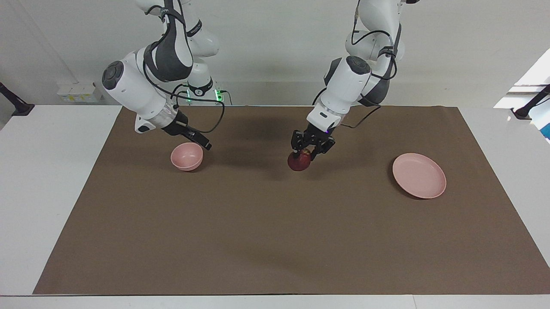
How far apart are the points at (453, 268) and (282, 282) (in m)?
0.538
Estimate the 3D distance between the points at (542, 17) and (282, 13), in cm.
155.4
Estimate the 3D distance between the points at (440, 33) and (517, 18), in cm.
41.6
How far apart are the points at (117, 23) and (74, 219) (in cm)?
121.1
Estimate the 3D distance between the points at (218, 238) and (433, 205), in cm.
76.8
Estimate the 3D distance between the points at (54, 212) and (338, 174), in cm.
102.8
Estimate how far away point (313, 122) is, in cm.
69.8
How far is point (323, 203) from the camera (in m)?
0.950
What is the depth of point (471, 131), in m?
1.169
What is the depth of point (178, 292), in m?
0.777
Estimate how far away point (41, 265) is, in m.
0.815
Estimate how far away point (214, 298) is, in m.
0.773
